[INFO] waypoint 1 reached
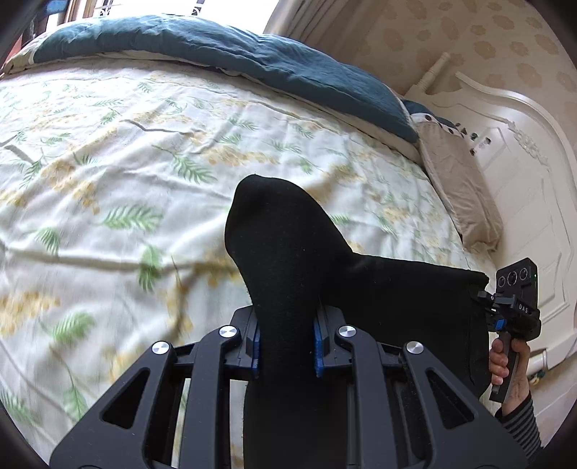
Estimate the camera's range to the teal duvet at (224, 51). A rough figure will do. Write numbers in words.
Thirteen inches
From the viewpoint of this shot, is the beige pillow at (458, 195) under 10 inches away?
No
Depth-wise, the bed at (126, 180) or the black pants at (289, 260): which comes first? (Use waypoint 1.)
The black pants
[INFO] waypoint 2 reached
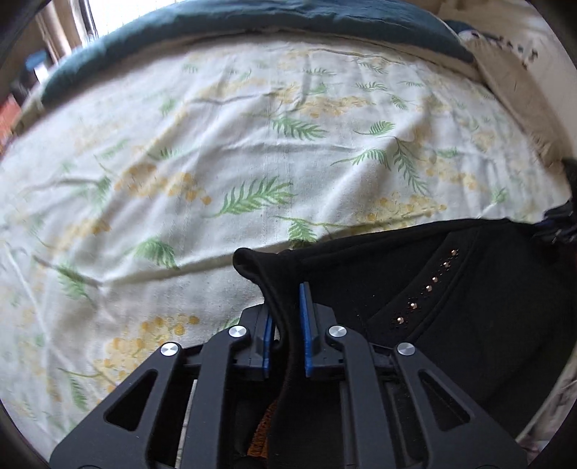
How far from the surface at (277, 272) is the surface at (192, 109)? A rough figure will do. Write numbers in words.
Eight inches
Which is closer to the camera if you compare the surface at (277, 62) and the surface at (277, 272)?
The surface at (277, 272)
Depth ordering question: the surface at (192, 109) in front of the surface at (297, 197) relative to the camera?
No
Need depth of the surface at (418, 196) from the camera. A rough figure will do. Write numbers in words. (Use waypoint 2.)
Seven inches
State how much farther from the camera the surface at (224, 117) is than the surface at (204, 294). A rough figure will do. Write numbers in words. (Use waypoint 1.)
Six inches
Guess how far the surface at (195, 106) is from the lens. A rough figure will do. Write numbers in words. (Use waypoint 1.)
Eleven inches
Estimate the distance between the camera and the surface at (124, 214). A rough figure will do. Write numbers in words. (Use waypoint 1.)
Six inches
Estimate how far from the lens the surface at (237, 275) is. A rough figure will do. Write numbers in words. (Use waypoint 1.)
Seven inches
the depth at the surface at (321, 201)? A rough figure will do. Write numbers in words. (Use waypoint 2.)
Six inches
